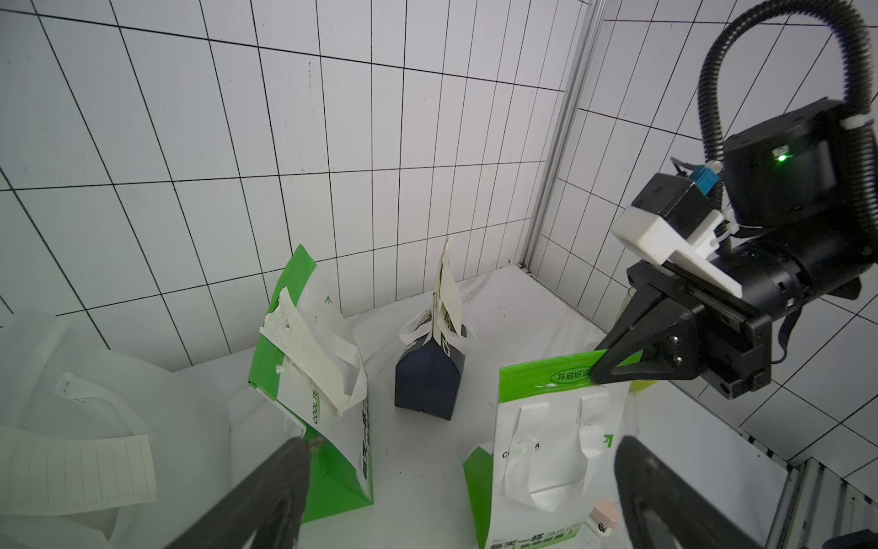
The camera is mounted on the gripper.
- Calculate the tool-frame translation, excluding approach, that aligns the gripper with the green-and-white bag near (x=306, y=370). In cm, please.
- left: 14.9 cm; down: 13.3 cm
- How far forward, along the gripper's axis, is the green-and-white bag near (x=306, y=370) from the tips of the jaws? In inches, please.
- 6.9 in
